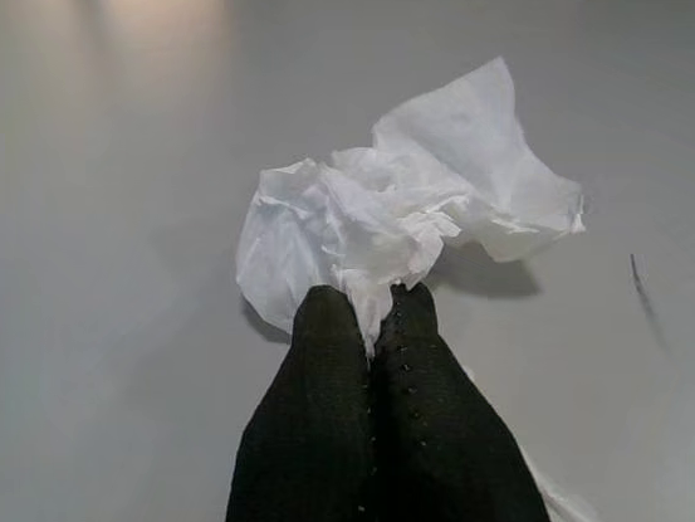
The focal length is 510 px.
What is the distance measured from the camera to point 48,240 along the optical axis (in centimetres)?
14.6

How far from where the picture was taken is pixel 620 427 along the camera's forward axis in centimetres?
10.3

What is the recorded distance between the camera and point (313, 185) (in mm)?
119

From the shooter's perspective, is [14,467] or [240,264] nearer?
[14,467]

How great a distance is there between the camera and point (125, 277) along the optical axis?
132mm

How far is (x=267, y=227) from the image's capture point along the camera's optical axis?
12.4cm

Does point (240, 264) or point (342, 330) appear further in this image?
point (240, 264)

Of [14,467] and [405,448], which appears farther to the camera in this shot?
[14,467]

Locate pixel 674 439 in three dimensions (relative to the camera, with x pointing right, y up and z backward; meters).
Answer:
(0.064, -0.035, -0.101)

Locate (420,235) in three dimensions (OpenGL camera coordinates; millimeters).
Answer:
(16, 5, -113)

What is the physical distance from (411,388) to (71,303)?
97 millimetres

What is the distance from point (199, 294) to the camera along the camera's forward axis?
0.413ft

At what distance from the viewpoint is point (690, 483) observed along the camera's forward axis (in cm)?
9.2

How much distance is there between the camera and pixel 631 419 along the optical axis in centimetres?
10.4

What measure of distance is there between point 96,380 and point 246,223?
0.165ft

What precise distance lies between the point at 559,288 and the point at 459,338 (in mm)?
35

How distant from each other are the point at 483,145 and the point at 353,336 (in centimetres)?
7.5

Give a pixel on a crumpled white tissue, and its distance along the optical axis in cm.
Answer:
(409, 218), 11.9 cm
